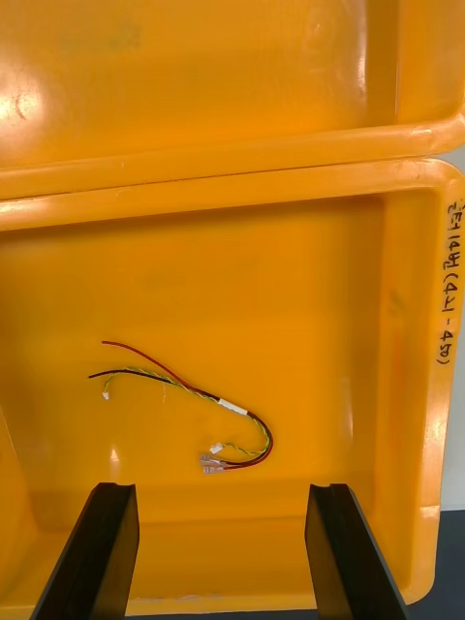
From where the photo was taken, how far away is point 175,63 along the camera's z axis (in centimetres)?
22.8

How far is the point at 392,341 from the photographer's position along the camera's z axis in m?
0.26

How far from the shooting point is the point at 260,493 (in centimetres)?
32.9

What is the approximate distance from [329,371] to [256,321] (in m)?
0.07

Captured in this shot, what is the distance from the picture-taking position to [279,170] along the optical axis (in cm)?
18.6

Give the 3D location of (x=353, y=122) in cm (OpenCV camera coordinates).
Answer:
(8.1, -11.7, 23.8)

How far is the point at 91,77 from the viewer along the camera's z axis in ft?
0.76

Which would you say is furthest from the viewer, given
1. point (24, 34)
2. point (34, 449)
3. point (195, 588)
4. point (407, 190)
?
point (34, 449)

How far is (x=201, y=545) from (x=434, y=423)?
216 millimetres

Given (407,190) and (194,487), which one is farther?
(194,487)

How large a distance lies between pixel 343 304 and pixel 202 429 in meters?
0.15

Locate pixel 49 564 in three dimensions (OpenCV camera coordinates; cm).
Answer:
(-14.7, 21.5, 31.9)

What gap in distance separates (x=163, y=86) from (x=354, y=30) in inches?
4.61

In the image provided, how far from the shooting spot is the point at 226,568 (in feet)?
0.98

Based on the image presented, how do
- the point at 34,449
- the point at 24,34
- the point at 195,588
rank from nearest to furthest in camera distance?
the point at 24,34 < the point at 195,588 < the point at 34,449

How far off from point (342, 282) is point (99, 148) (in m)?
0.19

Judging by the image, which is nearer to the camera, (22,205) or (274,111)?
(22,205)

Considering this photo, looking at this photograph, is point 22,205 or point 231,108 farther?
point 231,108

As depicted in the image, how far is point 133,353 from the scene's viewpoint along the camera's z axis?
0.29 metres

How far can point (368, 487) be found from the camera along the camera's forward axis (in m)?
0.33

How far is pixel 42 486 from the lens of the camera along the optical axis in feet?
1.09

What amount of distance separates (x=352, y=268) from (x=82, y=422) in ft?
0.79

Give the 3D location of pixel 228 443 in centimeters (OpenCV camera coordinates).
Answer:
(0.3, 11.0, 31.4)
